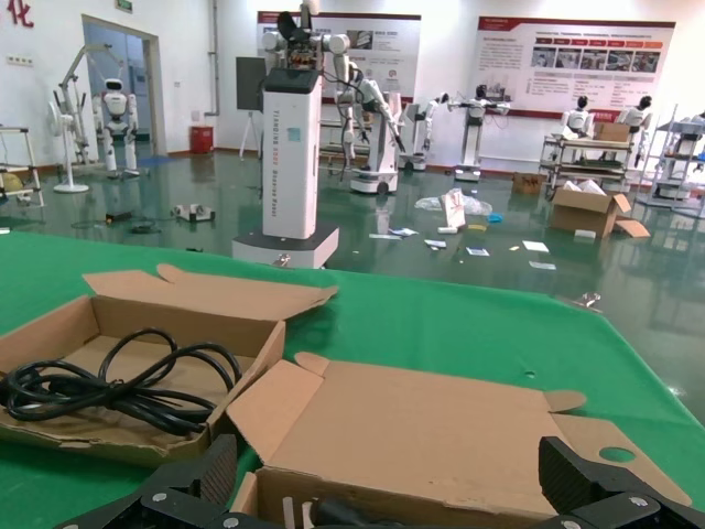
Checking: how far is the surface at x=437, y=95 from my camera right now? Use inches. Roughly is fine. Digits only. 254
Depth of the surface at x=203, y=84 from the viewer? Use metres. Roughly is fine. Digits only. 6.83
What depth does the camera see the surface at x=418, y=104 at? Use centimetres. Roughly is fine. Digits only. 648
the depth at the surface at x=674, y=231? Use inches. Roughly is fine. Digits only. 186
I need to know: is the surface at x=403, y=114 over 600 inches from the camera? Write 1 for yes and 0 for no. 0
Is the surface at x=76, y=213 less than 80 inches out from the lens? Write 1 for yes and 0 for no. 0
